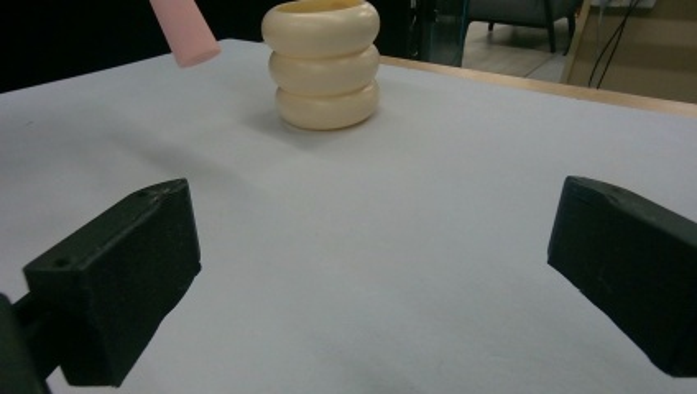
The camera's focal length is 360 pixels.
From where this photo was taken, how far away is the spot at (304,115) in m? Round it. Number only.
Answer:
0.32
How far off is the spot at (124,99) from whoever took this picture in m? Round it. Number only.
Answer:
0.44
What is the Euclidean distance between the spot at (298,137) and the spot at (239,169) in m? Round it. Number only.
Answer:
0.07
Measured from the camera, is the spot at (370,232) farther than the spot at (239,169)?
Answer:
Nope
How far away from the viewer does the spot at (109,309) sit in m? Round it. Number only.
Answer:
0.06
